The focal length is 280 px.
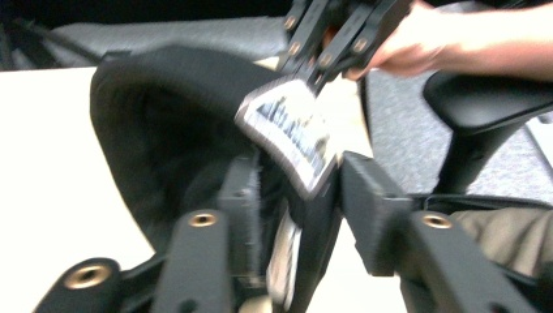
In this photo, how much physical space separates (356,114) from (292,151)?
10.41 inches

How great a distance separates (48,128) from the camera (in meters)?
0.344

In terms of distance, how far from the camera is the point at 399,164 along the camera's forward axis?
1.072m

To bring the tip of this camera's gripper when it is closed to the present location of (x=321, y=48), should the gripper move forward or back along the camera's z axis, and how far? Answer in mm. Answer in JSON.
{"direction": "forward", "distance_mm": 87}

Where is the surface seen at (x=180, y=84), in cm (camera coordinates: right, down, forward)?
(-2.9, -2.2, 8.6)

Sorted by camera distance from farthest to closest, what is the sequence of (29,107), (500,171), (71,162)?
(500,171), (29,107), (71,162)

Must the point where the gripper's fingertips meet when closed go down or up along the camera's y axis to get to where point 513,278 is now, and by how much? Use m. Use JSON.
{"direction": "down", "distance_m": 0.019}

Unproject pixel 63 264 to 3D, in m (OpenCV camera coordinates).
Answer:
(-0.194, 0.098, 0.255)

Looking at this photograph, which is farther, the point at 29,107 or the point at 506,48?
the point at 29,107

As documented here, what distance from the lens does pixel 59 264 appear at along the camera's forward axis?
0.255 meters

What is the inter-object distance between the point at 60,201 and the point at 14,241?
4.9cm

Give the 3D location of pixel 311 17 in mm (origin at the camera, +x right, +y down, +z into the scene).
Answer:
(23, -94, 190)

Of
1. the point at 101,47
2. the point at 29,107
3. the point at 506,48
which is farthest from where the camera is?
the point at 101,47

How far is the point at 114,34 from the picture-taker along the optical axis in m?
1.386

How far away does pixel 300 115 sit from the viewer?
92mm

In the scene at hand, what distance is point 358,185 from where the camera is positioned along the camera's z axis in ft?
0.288

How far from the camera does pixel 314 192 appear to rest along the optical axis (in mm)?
92

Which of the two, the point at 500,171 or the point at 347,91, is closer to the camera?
the point at 347,91

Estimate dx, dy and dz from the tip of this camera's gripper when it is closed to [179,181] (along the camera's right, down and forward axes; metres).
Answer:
(-0.068, 0.008, 0.056)

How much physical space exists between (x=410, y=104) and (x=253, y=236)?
131.8 cm

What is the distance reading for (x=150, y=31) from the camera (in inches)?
54.43

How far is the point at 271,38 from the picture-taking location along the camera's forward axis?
1318 mm

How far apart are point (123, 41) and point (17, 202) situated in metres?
1.313

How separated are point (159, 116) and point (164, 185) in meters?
0.049

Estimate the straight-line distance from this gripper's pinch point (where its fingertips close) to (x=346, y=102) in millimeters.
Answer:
250

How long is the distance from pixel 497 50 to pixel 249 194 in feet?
1.101
